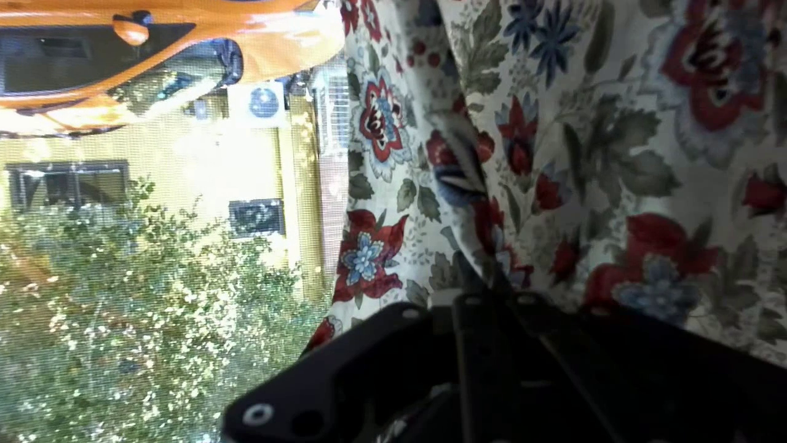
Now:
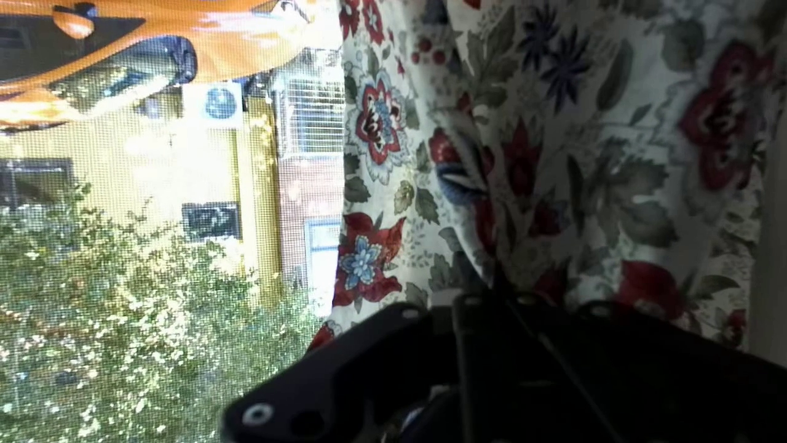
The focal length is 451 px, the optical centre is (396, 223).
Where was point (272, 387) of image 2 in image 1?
on the gripper
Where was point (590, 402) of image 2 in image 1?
on the gripper
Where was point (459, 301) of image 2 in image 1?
on the gripper
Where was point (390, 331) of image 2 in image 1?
on the gripper
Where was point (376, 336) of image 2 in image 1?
on the gripper
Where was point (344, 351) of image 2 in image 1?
on the gripper
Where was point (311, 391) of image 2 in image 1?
on the gripper
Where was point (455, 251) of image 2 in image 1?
moved
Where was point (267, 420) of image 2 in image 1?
on the gripper
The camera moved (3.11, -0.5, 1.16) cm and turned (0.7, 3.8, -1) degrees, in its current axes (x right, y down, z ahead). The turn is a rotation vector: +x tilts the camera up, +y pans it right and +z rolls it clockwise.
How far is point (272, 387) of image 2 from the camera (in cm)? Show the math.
Same point in image 1: it moves with the camera, so can't triangulate
Depth by eye ≈ 9.2 cm
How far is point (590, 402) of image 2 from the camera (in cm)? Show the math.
Same point in image 1: it moves with the camera, so can't triangulate
Depth by eye ≈ 8.3 cm
